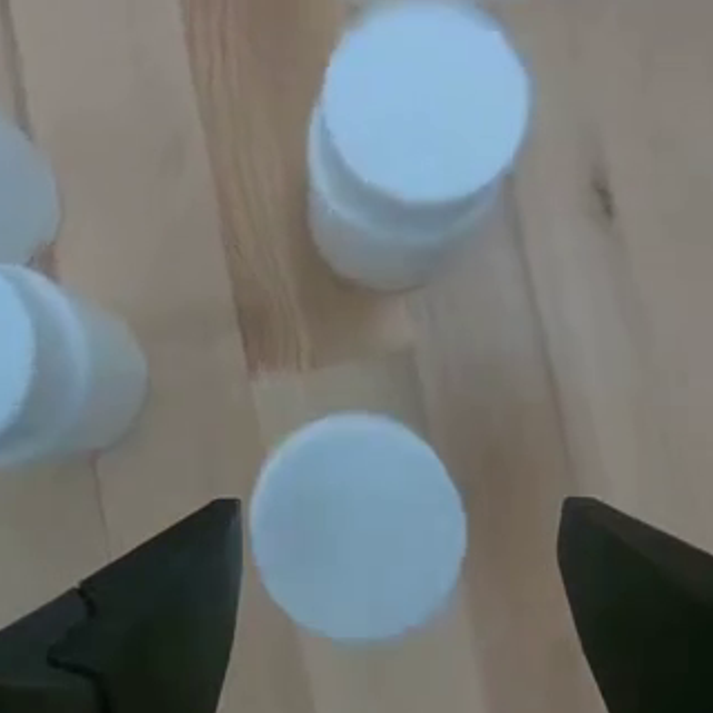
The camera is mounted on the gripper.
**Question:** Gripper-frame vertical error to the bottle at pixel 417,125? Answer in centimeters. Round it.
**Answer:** 6 centimetres up.

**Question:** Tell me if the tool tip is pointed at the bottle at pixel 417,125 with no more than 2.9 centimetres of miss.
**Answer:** No.

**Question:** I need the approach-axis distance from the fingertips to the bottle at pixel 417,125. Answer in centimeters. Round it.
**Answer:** 3 centimetres.

